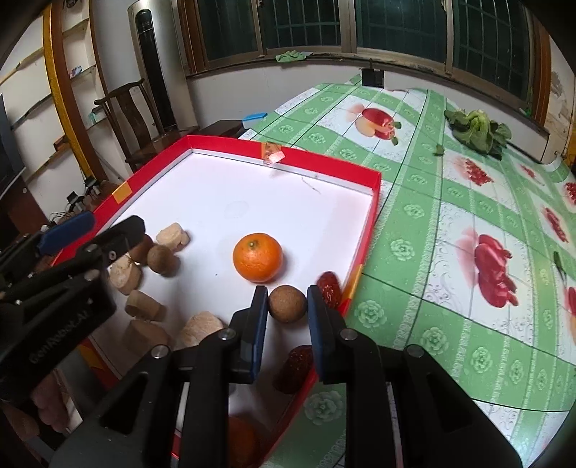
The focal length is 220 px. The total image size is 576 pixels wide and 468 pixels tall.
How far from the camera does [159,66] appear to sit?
1027 millimetres

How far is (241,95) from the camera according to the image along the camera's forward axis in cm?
140.5

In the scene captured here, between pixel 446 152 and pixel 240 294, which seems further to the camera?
pixel 446 152

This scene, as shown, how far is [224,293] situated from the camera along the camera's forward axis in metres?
0.14

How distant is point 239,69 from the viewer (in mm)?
1242

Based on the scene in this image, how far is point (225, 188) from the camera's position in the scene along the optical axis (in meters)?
0.22

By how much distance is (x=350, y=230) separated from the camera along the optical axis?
7.07 inches

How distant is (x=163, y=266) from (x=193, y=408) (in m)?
0.12

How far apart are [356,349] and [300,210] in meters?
0.14

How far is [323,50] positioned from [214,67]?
903mm

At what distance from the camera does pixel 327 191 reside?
213 mm

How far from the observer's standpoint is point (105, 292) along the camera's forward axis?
6.3 centimetres

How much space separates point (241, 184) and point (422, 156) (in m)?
0.27

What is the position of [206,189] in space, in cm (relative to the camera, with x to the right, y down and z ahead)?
(-8.6, -5.2, 22.5)

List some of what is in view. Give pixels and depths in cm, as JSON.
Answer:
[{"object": "brown round fruit", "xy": [287, 303], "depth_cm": 10.6}, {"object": "red-rimmed white tray", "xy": [374, 202], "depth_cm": 17.5}, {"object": "green fruit-print tablecloth", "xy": [468, 252], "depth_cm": 15.3}]

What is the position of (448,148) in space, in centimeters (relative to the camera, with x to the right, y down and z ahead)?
(29.0, -15.9, 29.3)

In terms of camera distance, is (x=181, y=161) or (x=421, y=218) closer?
(x=421, y=218)

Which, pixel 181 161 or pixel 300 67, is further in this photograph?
pixel 300 67
